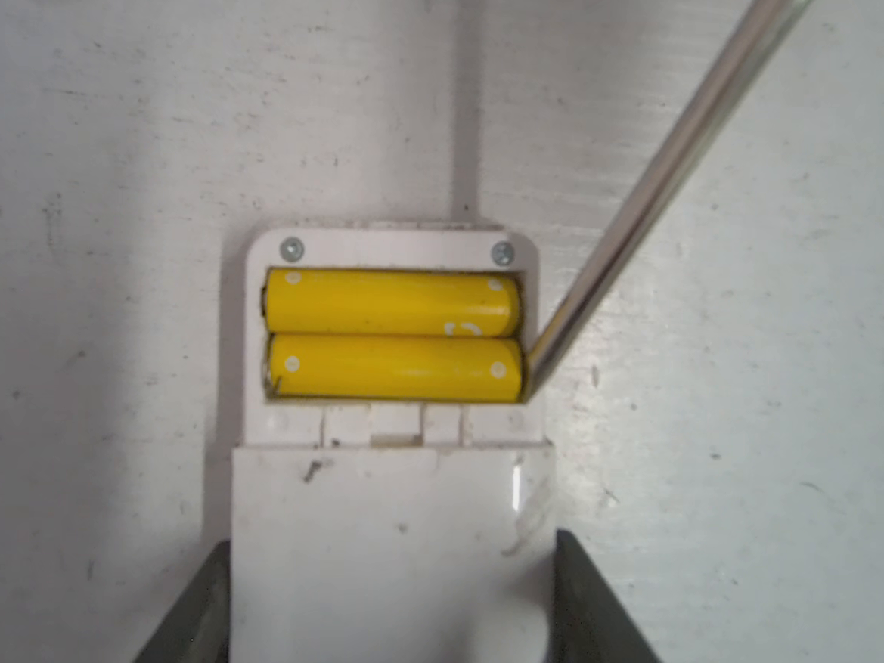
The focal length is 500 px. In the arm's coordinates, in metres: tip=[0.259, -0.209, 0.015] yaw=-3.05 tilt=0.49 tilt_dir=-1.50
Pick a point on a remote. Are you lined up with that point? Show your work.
Remote: pixel (386, 549)
Where the gripper would land: (371, 570)
Offset right in the picture ≈ 0.002 m
Offset up in the picture ≈ 0.012 m
Picture right, in the arm's axes = (cos(yaw), sin(yaw)) = (cos(-3.05), sin(-3.05)) = (-0.996, -0.091)
Picture up, in the arm's axes = (-sin(yaw), cos(yaw)) = (0.091, -0.996)
Move = offset right × picture right + offset up × picture up = 0.002 × (-0.996, -0.091) + 0.012 × (0.091, -0.996) = (-0.001, -0.012) m
Target = tip + move = (0.259, -0.209) + (-0.001, -0.012) = (0.258, -0.221) m
Length of the move = √((-0.001)² + (-0.012)²) = 0.012 m
Lined up (within 0.02 m)? 0.012 < 0.02, so yes
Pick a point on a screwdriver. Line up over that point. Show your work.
Screwdriver: pixel (695, 117)
Where the gripper would land: (371, 570)
Offset right in the picture ≈ 0.037 m
Offset up in the picture ≈ 0.067 m
Picture right, in the arm's axes = (cos(yaw), sin(yaw)) = (cos(-3.05), sin(-3.05)) = (-0.996, -0.091)
Picture up, in the arm's axes = (-sin(yaw), cos(yaw)) = (0.091, -0.996)
Move = offset right × picture right + offset up × picture up = 0.037 × (-0.996, -0.091) + 0.067 × (0.091, -0.996) = (-0.031, -0.070) m
Target = tip + move = (0.259, -0.209) + (-0.031, -0.070) = (0.228, -0.279) m
Length of the move = √((-0.031)² + (-0.070)²) = 0.077 m
Lined up before the move (within 0.02 m)? 0.077 ≥ 0.02, so no
